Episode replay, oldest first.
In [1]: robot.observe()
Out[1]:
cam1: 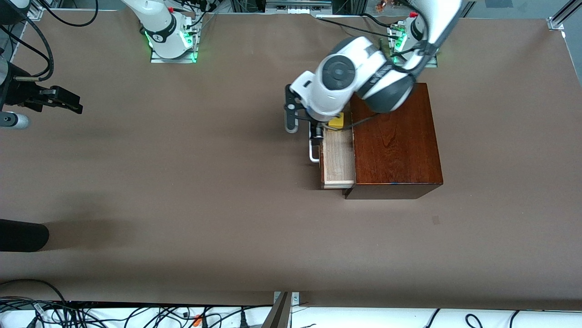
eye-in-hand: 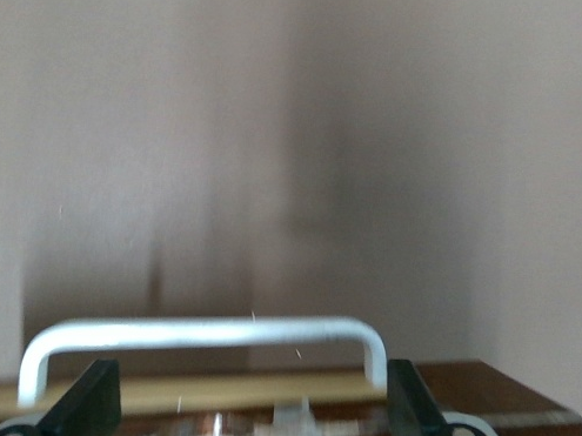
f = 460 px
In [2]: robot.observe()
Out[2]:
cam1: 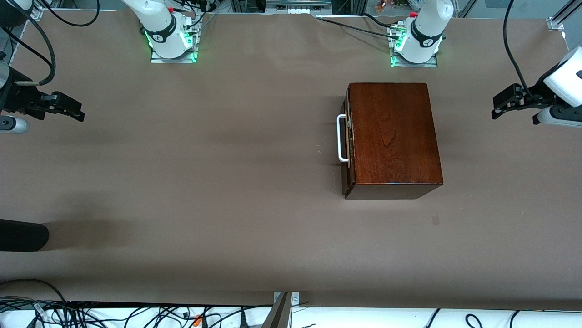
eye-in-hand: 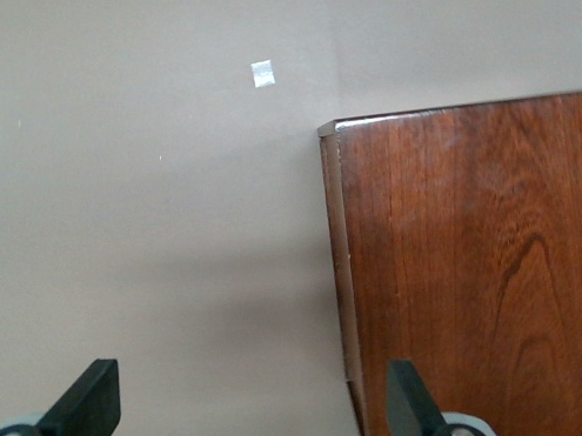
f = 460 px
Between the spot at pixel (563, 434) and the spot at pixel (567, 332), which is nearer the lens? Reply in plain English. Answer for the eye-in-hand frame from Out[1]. That's the spot at pixel (563, 434).
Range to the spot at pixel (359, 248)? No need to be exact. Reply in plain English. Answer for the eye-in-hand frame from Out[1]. The depth is 38 centimeters.
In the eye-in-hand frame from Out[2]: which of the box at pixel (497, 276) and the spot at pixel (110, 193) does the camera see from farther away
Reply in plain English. The spot at pixel (110, 193) is deeper.
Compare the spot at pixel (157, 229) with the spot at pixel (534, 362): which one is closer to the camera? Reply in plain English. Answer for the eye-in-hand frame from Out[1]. The closer one is the spot at pixel (157, 229).
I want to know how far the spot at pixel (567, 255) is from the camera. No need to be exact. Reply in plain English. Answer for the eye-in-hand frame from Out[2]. About 38 centimeters.
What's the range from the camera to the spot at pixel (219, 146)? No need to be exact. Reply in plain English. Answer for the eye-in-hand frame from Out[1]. It's 35 centimeters away.
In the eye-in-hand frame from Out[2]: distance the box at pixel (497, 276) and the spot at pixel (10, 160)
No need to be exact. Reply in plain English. Straight line: 57 centimeters.
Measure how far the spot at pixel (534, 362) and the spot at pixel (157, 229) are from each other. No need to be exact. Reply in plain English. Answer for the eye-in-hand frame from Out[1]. Around 35 centimeters.
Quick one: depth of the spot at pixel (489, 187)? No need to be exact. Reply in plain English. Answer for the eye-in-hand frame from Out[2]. Maybe 37 centimeters.
